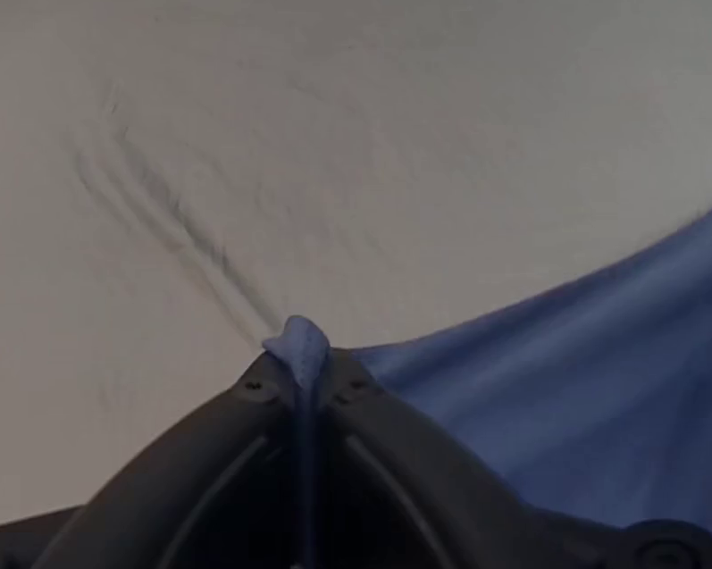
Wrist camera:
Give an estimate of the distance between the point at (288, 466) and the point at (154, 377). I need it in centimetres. 21.6
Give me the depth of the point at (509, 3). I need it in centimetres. 42.6
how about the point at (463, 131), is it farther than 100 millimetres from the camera yep
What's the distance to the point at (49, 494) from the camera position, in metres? 0.248
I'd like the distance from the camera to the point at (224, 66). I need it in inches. 16.7
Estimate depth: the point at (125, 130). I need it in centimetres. 39.5
